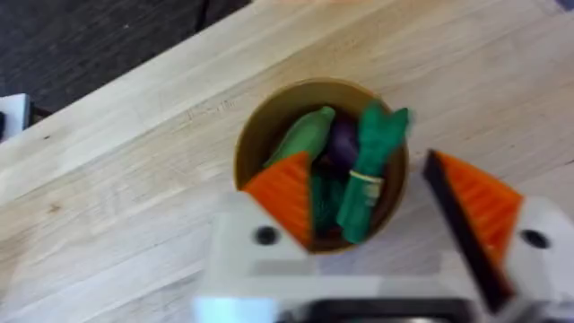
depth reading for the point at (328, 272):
0.340 meters.
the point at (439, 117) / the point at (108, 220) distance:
0.414 meters.
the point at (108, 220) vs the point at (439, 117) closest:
The point at (439, 117).
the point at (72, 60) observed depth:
1.773 meters.
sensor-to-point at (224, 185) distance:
0.389 meters.
